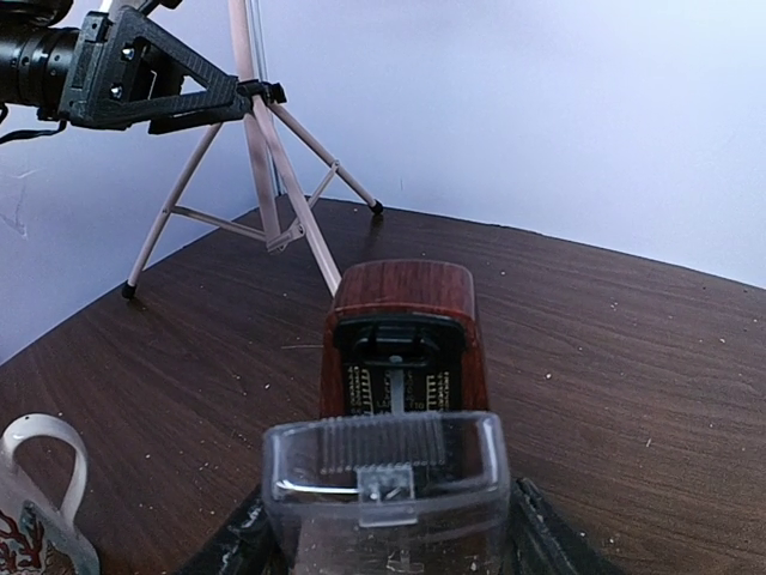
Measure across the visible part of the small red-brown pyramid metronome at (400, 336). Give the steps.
Real span ≈ 4.0 cm
Opposite edges: (324, 339), (480, 333)
Apparent span = √((480 − 324)² + (339 − 333)²) = 156 px
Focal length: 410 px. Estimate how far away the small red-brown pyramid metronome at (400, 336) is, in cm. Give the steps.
Depth = focal length × real span ÷ apparent span = 410 × 4.0 ÷ 156 = 10.5 cm
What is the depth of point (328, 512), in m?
0.064
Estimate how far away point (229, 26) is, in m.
0.641
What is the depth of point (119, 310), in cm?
47.5
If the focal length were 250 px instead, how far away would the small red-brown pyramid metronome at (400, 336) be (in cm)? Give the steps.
Depth = focal length × real span ÷ apparent span = 250 × 4.0 ÷ 156 = 6.4 cm
